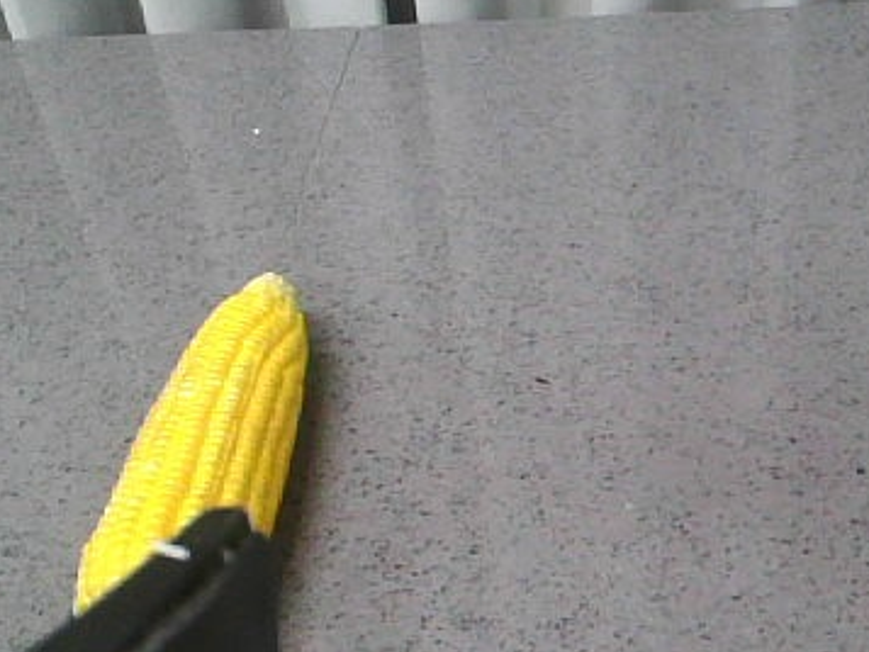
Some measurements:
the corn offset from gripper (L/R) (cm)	left by 12
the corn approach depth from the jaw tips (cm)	23
